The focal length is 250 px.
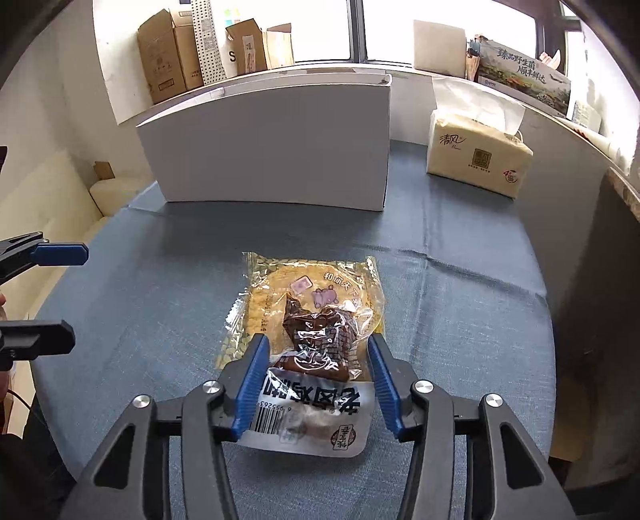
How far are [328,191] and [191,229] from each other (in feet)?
0.489

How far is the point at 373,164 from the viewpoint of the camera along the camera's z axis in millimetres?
189

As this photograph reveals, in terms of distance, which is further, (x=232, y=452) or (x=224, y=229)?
(x=224, y=229)

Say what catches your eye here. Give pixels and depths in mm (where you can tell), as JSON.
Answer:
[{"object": "yellow cracker packet", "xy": [280, 296], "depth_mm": 148}, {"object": "dark panel", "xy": [600, 320]}, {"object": "tissue pack", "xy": [478, 156], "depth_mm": 222}]

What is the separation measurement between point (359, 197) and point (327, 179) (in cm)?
3.4

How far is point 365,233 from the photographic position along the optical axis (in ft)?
0.680

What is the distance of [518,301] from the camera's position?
14.7 cm

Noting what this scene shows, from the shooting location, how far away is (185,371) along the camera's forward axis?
5.46 inches

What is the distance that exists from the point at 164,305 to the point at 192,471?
6.55 inches

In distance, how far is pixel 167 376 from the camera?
0.447 feet

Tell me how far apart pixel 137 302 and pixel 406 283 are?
8.96 inches

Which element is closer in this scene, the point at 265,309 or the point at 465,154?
the point at 265,309

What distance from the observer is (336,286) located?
149 millimetres

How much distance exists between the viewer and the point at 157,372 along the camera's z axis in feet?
0.452

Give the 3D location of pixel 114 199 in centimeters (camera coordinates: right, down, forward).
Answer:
(-86.2, -33.5, 75.5)

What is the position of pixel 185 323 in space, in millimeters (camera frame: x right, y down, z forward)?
(-97, 35, 163)

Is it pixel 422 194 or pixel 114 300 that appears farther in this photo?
pixel 422 194

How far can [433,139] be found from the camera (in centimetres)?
23.7
